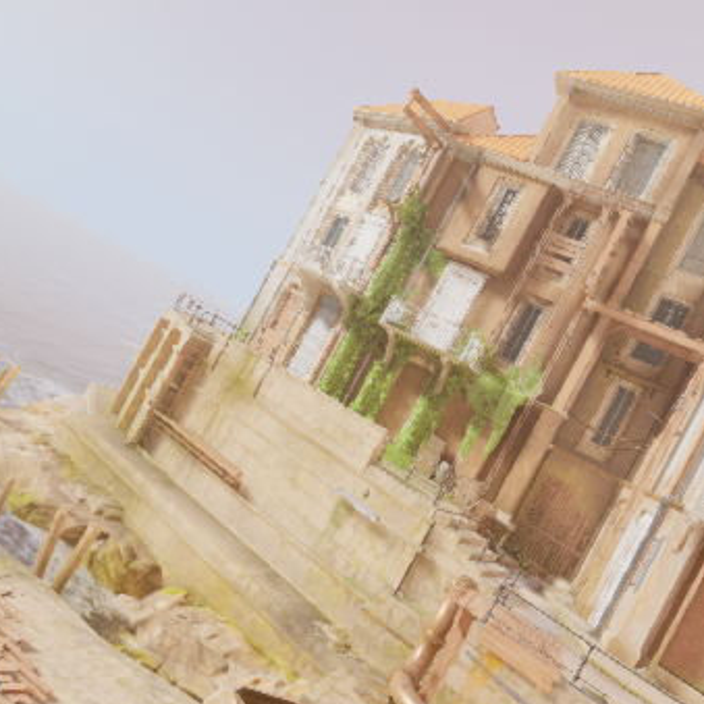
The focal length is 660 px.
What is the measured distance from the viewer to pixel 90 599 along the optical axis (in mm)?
20538

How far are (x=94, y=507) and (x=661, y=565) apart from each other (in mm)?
17203

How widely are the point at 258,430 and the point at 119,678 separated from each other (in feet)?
31.8

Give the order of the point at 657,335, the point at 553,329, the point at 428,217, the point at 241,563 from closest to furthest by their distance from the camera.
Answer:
the point at 241,563 → the point at 657,335 → the point at 553,329 → the point at 428,217

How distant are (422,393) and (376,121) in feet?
44.2

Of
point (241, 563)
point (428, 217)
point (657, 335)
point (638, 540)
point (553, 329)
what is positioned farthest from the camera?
point (428, 217)

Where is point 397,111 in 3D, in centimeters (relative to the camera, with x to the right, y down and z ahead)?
(201, -1136, 3091)

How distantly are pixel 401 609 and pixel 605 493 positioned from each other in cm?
1031

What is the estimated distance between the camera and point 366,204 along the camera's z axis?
3037cm

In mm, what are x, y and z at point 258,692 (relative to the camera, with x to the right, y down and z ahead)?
(-2196, 7528, 15389)

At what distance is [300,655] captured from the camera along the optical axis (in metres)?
18.9

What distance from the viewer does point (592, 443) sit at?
89.3 feet

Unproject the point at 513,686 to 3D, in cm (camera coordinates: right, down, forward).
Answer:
(334, 714, 1577)

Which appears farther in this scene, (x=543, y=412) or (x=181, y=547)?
(x=543, y=412)

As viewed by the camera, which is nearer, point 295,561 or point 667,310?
point 295,561

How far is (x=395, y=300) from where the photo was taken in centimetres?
2665

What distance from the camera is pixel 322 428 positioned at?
900 inches

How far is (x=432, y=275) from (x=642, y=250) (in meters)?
7.56

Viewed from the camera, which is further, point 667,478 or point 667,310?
point 667,310

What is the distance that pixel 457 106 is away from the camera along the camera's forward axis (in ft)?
103

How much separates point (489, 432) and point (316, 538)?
8.11m

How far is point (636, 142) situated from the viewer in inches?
1057

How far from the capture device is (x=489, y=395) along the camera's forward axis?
26.2 m
